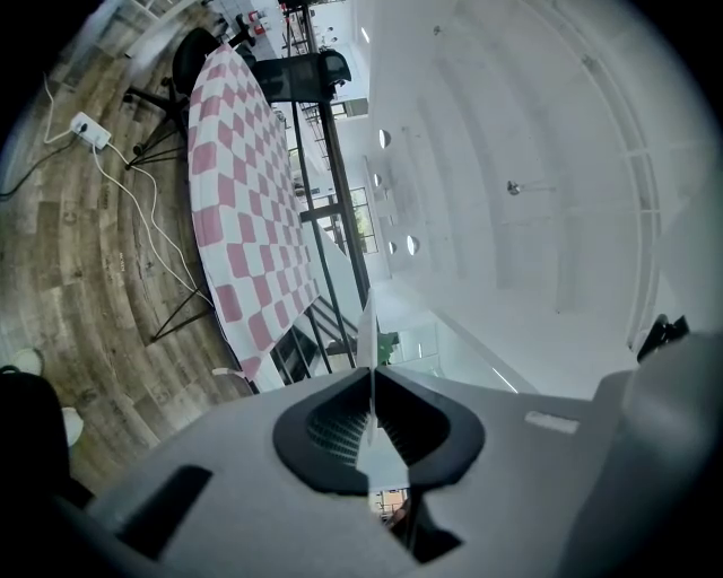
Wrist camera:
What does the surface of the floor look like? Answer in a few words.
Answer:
Brown wood-grain planks
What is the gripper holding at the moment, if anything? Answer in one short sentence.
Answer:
The gripper doesn't appear to be holding anything.
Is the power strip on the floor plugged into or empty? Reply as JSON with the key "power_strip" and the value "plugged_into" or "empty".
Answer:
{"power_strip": "plugged_into"}
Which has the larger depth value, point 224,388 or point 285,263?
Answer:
point 224,388
